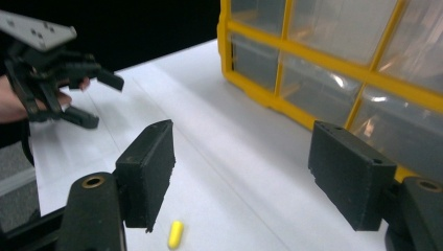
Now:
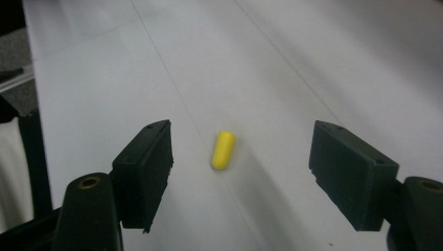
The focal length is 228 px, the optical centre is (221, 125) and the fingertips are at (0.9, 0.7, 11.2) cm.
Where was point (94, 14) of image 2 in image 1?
[85, 149]
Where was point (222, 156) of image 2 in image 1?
[174, 237]
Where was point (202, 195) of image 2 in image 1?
out of view
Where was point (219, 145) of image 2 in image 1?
[173, 230]
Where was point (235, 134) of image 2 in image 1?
[183, 221]
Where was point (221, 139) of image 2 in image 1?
[174, 226]
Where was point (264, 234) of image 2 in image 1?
out of view
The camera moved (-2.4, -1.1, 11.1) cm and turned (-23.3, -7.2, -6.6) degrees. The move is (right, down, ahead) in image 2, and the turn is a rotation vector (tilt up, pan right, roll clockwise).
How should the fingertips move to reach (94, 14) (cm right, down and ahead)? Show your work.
Match in image 1: (85, 149)
Lens distortion: small, but there's too little parallax to triangulate reliably
Depth by eye ~ 23.1 cm
Right of the camera ~ -13.0 cm
Down from the camera ~ -11.4 cm
Offset = (right, down, depth) - fingertips = (-13.0, -11.4, 23.1) - (0.9, 0.7, 11.2) = (-13.9, -12.1, 11.9) cm
Between the fingers? no
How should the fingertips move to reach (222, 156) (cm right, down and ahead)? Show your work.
Match in image 1: (174, 237)
Lens distortion: small
Corrected for the turn = (174, 237) rotated by (23.3, 7.2, 6.6) degrees = (201, 132)
Shift in y = 132 - 156 = -24 px
Pixels from centre = 132 - 125 = 7 px
Depth = (focal length * move down - pixels from centre * move ahead) / shift = (228 * (-1.1) - 7 * 11.1) / (-24) = (-250.8 - 77.7) / (-24) = -328.5 / (-24) = 13.7 cm
Right of the camera = (x - centre x) * depth / focal length = (222 - 221) * 13.7 / 228 = 0.1 cm
Down from the camera = (y - centre y) * depth / focal length = (156 - 125) * 13.7 / 228 = 1.9 cm
Offset = (right, down, depth) - fingertips = (0.1, 1.9, 13.7) - (0.9, 0.7, 11.2) = (-0.8, 1.2, 2.5) cm
Between the fingers? no
